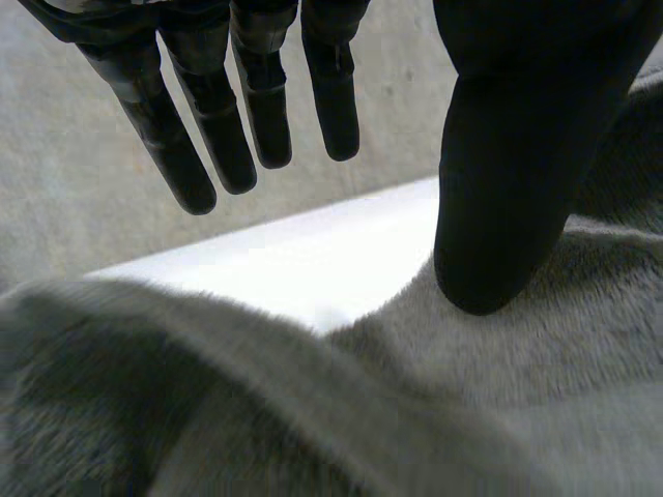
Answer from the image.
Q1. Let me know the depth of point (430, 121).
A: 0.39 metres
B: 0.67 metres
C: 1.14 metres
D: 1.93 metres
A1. B

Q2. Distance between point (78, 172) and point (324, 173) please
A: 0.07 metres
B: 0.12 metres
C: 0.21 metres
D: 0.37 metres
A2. D

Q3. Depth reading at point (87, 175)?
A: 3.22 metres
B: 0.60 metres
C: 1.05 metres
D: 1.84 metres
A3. B

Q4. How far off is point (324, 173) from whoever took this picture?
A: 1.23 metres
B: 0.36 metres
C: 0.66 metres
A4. C

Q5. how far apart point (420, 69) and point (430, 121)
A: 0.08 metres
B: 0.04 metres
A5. A

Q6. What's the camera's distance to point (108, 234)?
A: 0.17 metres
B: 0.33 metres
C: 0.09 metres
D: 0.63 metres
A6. D

